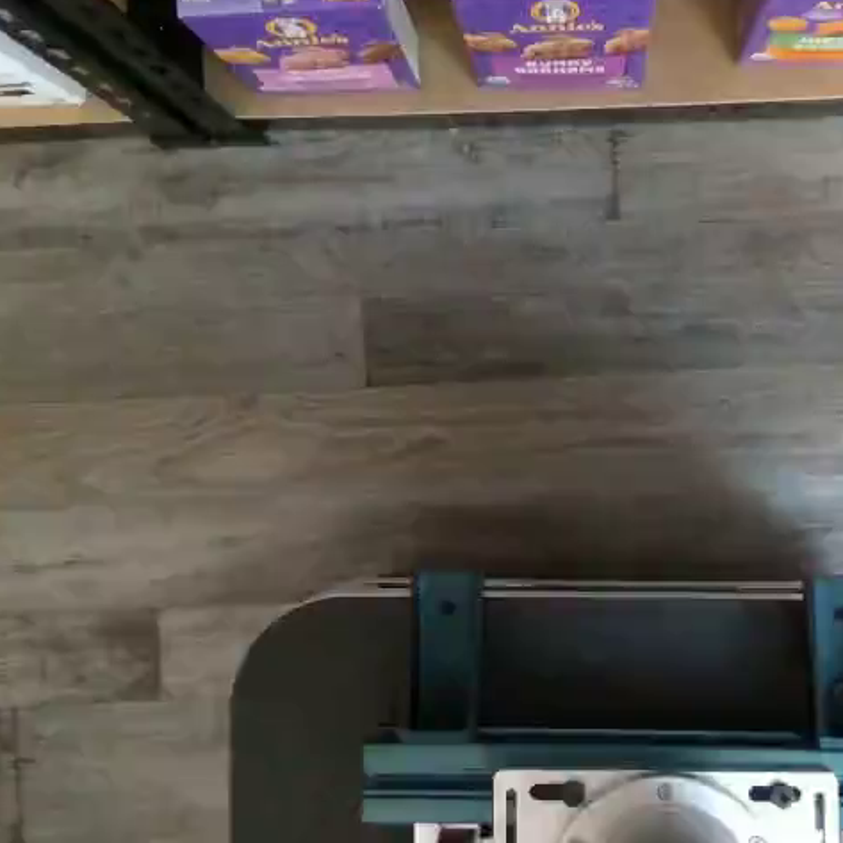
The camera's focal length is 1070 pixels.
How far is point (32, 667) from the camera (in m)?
1.00
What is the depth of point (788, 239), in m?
0.99
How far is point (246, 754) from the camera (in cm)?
66.6
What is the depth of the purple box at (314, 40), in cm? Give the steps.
Physical size ~ 16.5 cm
Edge pixels: (202, 40), (416, 40)
Size in the image = 416 - 202 = 214 px
Depth = focal length * physical size / size in the image = 1070 * 16.5 / 214 = 82.5 cm
